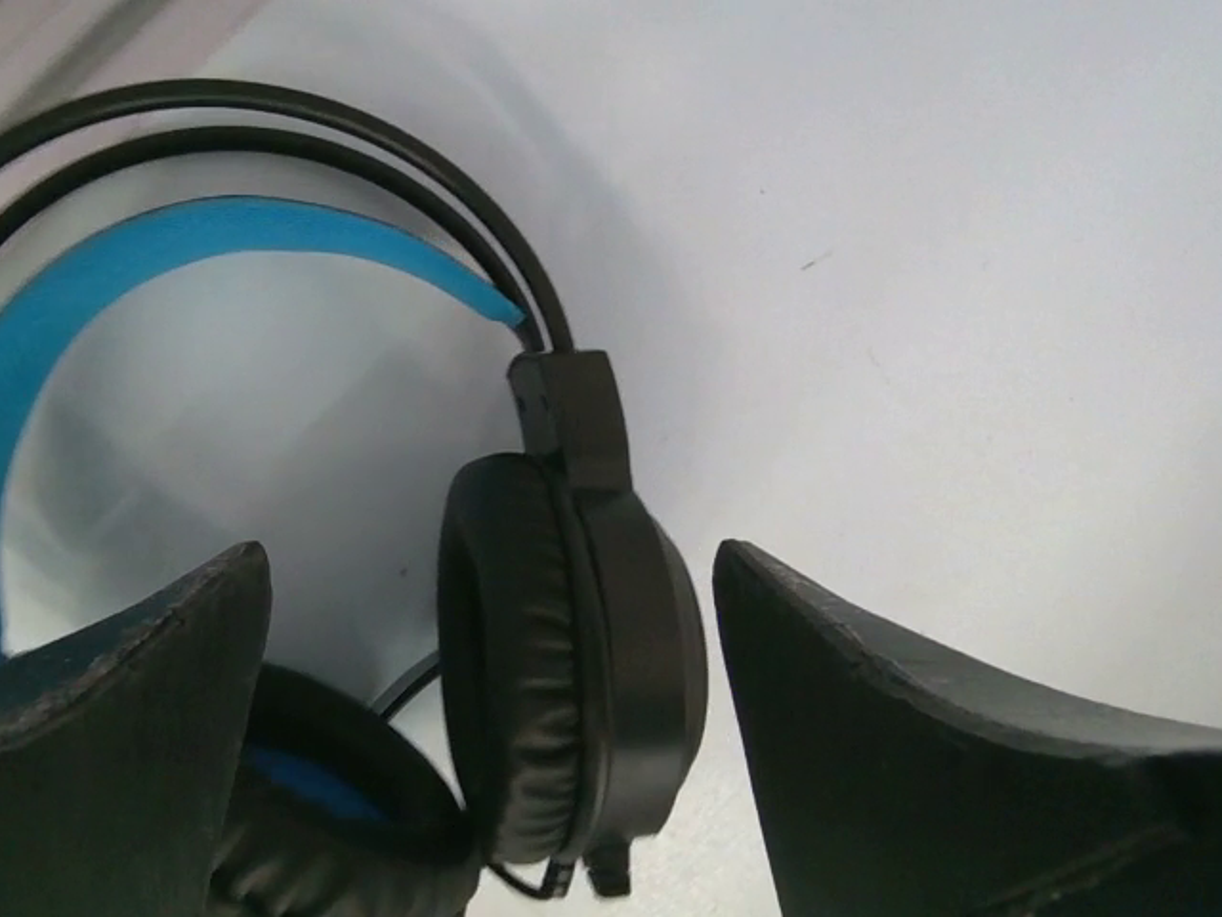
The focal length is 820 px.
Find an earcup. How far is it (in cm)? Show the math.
Pixel: (508, 631)
Edge pixels: (494, 455), (524, 863)
Span in the image = sqrt((524 - 494)^2 + (863 - 455)^2) = 409 px
True span ≈ 9.7 cm
Depth = focal length * true span / span in the image = 820 * 9.7 / 409 = 19.4 cm
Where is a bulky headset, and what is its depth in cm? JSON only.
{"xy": [569, 625], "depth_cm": 17.6}
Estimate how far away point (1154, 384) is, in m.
0.31
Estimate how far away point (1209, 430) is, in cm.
31.8
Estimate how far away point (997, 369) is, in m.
0.29
